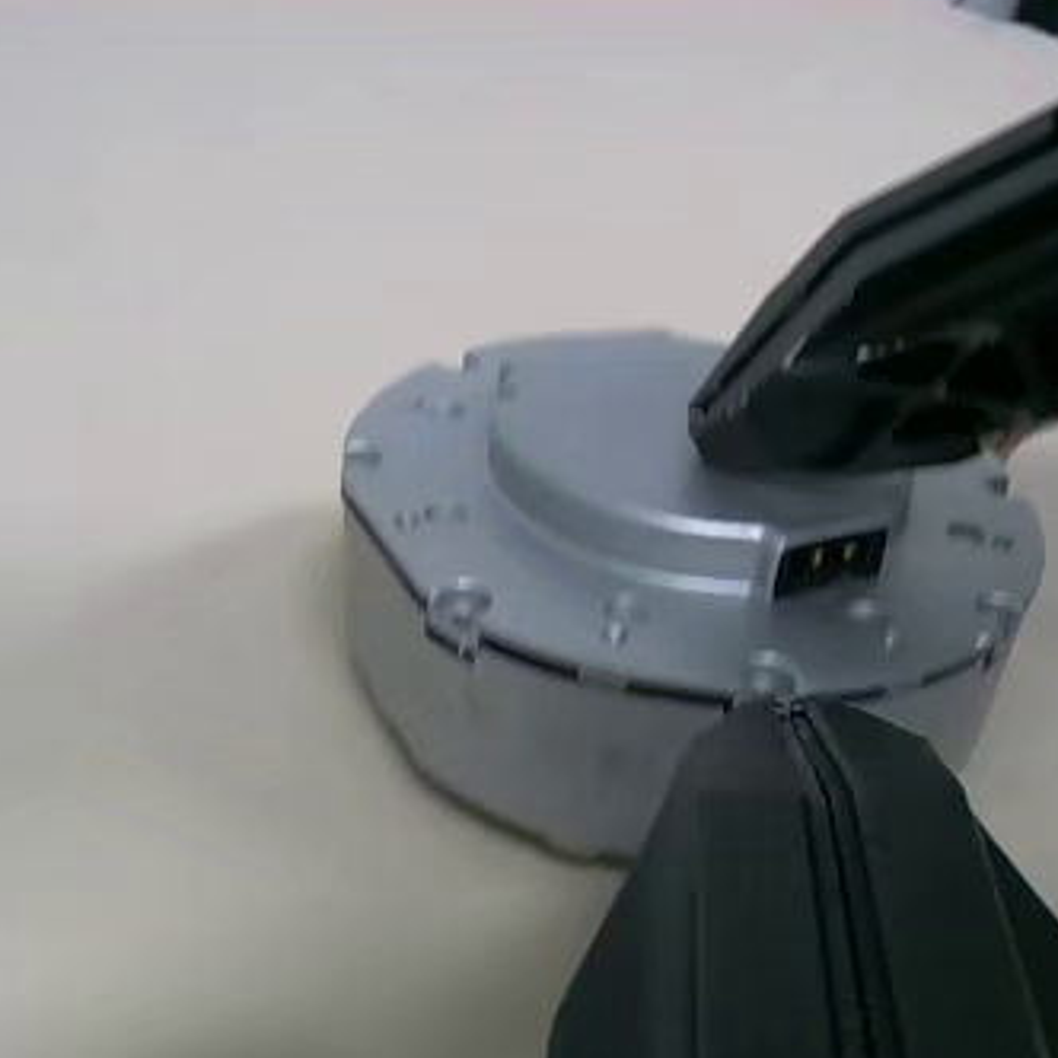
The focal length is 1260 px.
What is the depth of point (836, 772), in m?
0.076
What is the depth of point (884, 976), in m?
0.062
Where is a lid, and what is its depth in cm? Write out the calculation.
Location: (626, 530)
Edge pixels: (345, 470), (1039, 565)
Span in the image = √((1039 - 345)² + (565 - 470)²) = 700 px
Actual span ≈ 8.5 cm
Depth = focal length × actual span / span in the image = 1260 × 8.5 / 700 = 15.3 cm
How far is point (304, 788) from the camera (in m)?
0.157
